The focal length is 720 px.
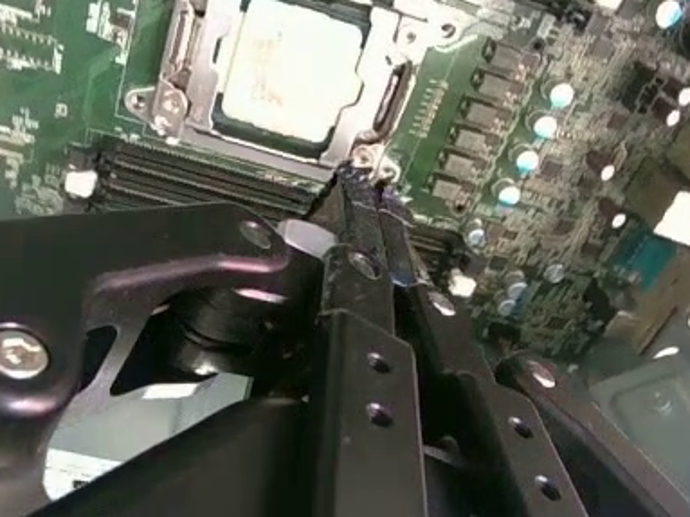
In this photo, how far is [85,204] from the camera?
254mm

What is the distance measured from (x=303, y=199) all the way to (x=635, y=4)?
13.1 cm

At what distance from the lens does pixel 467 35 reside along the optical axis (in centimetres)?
24.3

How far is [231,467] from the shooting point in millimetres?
74

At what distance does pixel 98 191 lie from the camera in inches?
10.00

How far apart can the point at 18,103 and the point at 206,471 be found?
213 mm

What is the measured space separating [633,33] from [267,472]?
22.3 centimetres

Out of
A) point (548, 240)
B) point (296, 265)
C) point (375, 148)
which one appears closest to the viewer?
point (296, 265)

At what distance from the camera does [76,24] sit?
23.1 cm

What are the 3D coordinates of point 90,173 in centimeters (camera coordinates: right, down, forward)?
(-8.9, -3.0, 24.7)

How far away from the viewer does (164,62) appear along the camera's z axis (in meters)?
0.24

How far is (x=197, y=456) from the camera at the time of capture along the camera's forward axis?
0.240 feet

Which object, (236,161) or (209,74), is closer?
(209,74)

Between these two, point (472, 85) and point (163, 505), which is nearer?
point (163, 505)

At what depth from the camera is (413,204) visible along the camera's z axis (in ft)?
0.91

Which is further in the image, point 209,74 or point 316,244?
point 209,74

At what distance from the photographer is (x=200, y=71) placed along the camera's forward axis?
236 mm

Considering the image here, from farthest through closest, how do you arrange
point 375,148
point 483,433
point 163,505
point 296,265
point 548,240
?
point 548,240
point 375,148
point 296,265
point 483,433
point 163,505

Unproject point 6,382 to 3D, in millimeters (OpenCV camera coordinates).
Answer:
(-31, 11, 64)

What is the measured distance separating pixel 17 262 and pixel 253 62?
0.17 meters

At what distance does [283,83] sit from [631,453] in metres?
0.17

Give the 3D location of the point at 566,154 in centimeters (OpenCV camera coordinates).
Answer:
(8.2, -3.9, 26.8)

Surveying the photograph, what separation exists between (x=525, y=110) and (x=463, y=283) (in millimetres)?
67
